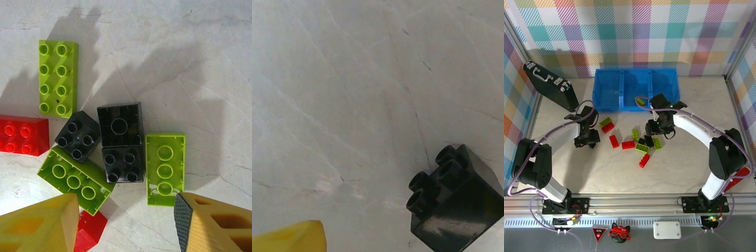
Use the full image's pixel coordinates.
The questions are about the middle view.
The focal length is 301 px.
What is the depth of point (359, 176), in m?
0.134
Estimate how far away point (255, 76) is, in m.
0.123
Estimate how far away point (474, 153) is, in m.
0.129
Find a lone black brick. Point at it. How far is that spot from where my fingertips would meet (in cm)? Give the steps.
Where the fingertips would meet: at (422, 237), depth ≈ 9.3 cm
Lone black brick: at (459, 203), depth ≈ 10.2 cm
Ahead = object depth − fingertip depth = 10.2 − 9.3 = 0.9 cm
Right of the fingertips ≈ 1.2 cm
Down from the fingertips ≈ -0.8 cm
Straight-line distance = √(ahead² + right² + down²) = √(0.9² + 1.2² + (-0.8)²) = 1.7 cm
